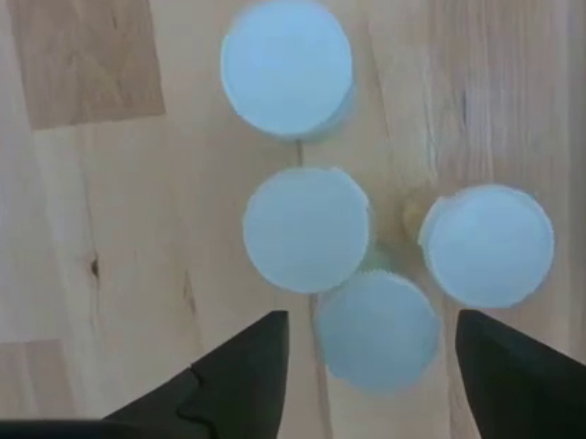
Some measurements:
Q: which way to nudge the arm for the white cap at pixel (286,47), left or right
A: Left
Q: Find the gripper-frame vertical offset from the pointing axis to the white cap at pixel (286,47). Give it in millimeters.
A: Up by 61 millimeters
